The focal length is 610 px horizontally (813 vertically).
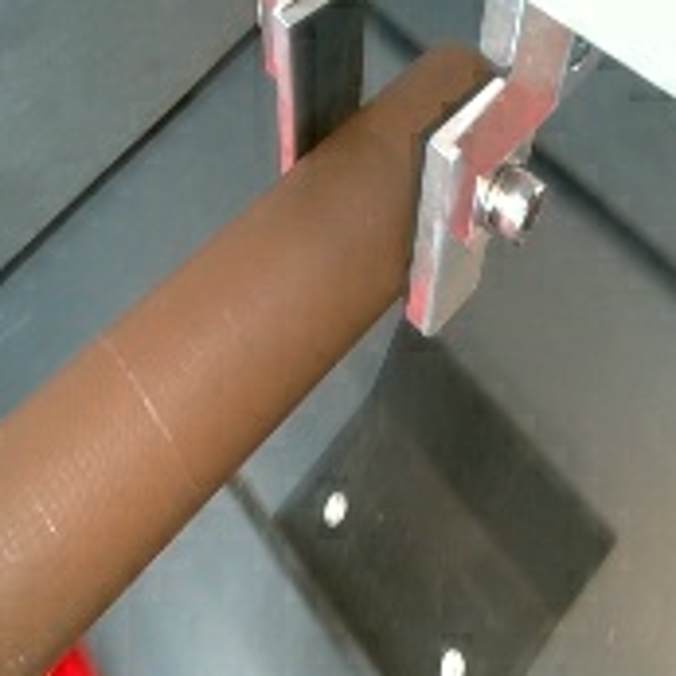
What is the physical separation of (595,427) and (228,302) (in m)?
0.237

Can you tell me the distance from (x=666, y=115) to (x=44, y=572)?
1.068ft

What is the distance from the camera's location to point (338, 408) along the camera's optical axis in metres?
0.323

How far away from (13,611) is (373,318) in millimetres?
84

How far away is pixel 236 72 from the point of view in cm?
41.8

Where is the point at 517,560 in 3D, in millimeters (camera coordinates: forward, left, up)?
(277, -82, -76)

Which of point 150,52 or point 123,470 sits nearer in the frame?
point 123,470

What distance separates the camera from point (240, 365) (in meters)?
0.122

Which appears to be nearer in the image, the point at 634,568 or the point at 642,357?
the point at 634,568

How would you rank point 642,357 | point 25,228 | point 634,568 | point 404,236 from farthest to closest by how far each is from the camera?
point 25,228 → point 642,357 → point 634,568 → point 404,236

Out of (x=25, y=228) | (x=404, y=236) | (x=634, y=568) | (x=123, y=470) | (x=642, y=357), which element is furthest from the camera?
(x=25, y=228)

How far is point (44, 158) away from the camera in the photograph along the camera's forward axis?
0.377 m

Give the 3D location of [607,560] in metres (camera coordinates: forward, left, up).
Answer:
(0.281, -0.125, -0.078)

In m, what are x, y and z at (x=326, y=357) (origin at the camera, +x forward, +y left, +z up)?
(0.135, 0.003, -0.003)

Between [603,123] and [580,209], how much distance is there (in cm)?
3.7

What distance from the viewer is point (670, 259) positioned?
32.0 centimetres

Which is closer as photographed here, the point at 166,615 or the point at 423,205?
the point at 423,205

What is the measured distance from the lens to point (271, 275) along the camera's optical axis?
0.127 meters

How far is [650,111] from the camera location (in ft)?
1.043

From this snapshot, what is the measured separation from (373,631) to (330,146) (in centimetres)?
18.7

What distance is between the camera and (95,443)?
10.8cm

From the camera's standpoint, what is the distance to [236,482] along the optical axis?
243 mm

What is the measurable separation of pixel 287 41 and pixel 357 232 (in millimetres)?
35
